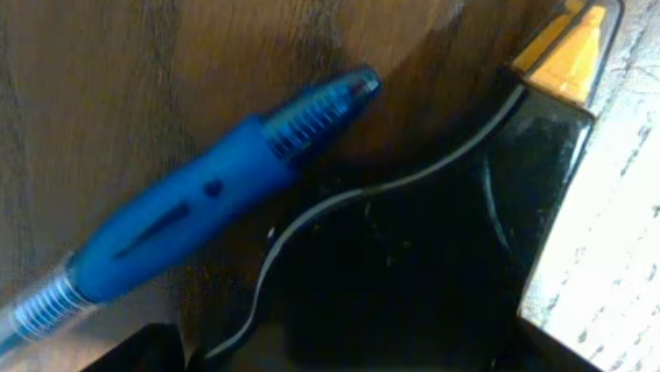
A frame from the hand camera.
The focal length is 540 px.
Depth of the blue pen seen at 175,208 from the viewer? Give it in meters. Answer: 0.080 m.
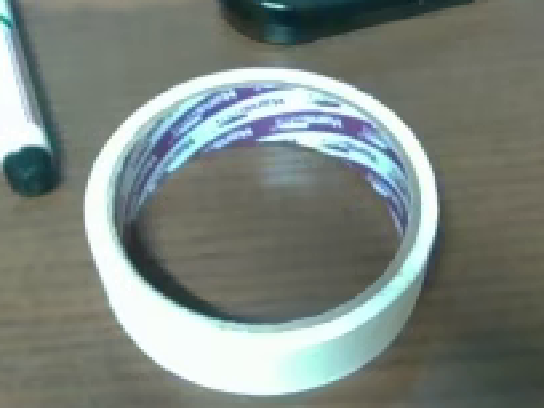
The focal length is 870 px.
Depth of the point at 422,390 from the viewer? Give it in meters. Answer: 0.213 m.
